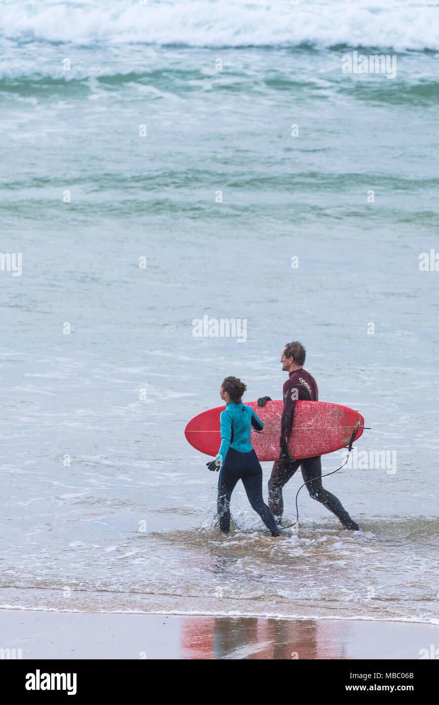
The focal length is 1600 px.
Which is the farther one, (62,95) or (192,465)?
(62,95)

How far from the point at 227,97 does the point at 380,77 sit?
659 cm

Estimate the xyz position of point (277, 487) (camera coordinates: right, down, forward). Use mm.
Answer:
(498, 1170, 13898)

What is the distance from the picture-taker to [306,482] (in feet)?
44.1

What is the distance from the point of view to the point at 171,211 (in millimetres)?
41562

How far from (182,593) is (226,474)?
86.6 inches

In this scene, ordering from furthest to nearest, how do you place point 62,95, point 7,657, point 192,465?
point 62,95 → point 192,465 → point 7,657

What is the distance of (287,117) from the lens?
50656mm

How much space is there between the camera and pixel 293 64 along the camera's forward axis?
56.2m

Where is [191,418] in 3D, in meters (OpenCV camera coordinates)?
(-0.35, 0.82, 20.02)

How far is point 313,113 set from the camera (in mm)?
51312

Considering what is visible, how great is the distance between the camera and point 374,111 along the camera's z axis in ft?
171

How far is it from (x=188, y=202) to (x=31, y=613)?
33265 mm

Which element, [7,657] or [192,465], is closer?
[7,657]

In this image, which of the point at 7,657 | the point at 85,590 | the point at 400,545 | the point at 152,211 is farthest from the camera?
the point at 152,211

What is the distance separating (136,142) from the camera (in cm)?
4822

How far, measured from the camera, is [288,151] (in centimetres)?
4772

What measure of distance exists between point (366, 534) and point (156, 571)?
2.50 m

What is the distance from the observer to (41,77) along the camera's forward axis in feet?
181

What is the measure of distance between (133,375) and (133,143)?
25772 mm

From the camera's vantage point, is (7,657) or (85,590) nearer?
(7,657)

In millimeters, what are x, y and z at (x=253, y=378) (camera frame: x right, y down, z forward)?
(477, 362, 22703)

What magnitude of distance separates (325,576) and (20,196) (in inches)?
1260
